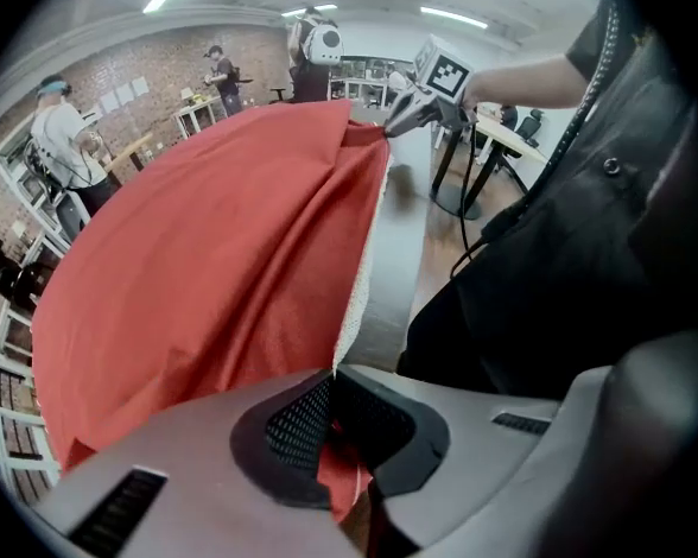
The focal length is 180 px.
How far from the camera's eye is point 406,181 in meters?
0.263

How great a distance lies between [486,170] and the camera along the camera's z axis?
3.366 ft

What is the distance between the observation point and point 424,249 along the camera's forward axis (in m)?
1.226

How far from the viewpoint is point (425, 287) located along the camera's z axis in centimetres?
108.3

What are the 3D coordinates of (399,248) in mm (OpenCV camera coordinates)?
(55, -33, 190)

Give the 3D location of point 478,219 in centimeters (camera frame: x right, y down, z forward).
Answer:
(122.5, -55.1, 143.5)

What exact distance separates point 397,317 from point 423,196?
0.632 feet

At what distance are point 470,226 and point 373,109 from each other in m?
1.307

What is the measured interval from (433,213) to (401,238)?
1.499m

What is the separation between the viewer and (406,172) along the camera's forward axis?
0.277 metres

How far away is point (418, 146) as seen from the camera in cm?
35.0

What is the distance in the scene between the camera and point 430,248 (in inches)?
48.51

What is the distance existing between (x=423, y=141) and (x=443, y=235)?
3.526 feet

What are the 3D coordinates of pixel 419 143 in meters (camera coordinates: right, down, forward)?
(0.180, -0.337, 0.365)

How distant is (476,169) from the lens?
2028mm

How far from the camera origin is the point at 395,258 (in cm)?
18.4
